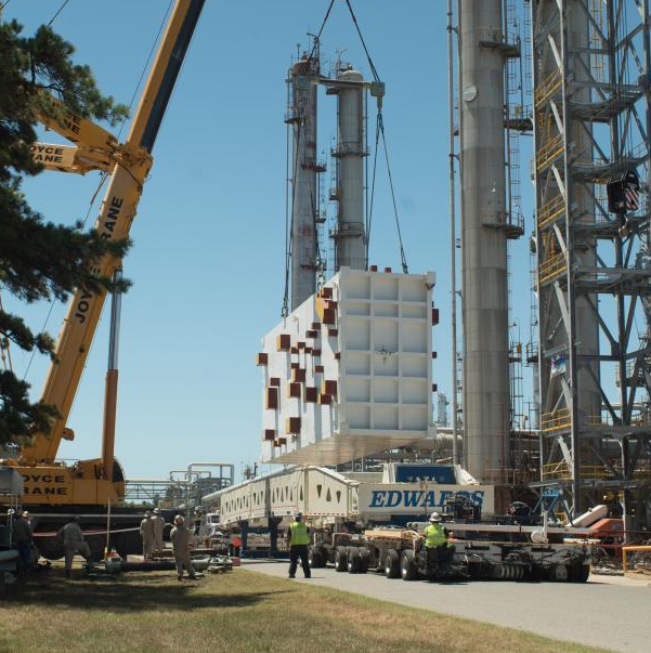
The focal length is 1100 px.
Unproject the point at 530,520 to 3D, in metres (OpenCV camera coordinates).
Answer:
(5.49, 5.20, 29.50)

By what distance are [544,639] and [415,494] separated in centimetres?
1955

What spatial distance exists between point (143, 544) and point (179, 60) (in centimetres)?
1351

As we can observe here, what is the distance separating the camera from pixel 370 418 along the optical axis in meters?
34.9

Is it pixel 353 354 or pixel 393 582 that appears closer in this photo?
pixel 393 582

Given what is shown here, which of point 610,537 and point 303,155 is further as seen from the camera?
point 303,155

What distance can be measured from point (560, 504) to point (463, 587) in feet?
79.7

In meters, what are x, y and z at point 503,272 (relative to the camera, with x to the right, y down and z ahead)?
(8.34, -2.54, 51.83)

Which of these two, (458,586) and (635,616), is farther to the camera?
(458,586)

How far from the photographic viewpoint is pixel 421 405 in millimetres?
35433

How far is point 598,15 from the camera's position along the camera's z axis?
173ft

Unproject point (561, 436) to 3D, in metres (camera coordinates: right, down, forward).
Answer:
(9.56, 4.47, 44.58)

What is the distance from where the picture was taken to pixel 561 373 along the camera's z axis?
4652 centimetres

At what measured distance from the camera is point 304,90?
79.8 meters

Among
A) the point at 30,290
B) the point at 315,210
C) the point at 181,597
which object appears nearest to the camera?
the point at 30,290

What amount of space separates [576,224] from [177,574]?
2591 cm

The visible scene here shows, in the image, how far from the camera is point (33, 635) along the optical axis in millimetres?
13565

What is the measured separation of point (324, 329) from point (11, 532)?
15.8 m

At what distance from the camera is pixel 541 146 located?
160 ft

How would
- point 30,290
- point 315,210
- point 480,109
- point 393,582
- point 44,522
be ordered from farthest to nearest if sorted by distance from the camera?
point 315,210 > point 480,109 > point 44,522 > point 393,582 > point 30,290

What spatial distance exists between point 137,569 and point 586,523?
1635cm

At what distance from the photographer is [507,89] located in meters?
54.5

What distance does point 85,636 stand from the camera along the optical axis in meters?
13.6
